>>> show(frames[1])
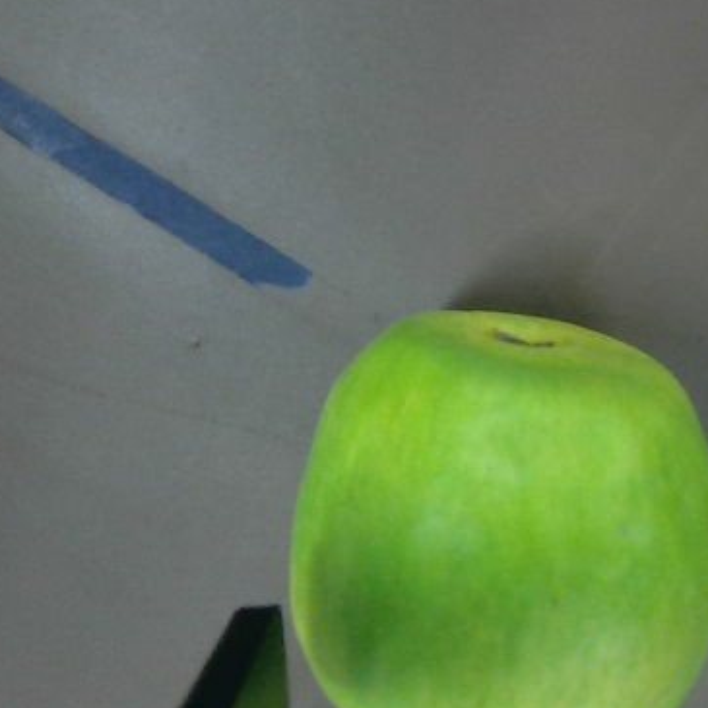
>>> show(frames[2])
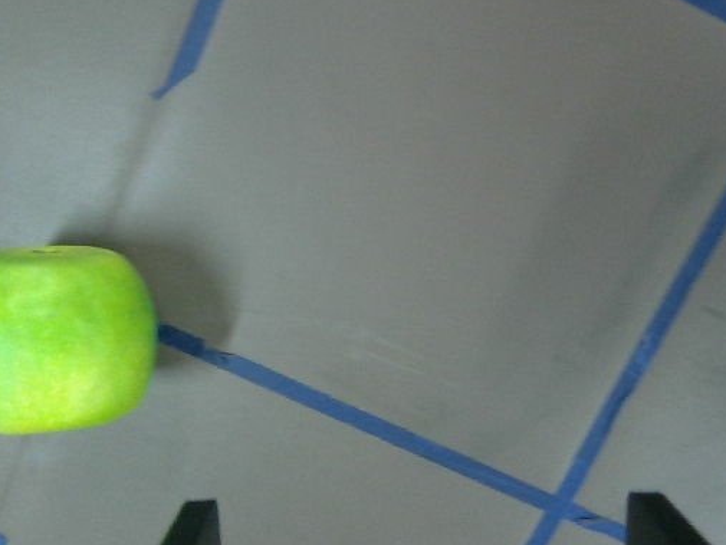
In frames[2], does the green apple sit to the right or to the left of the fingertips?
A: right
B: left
B

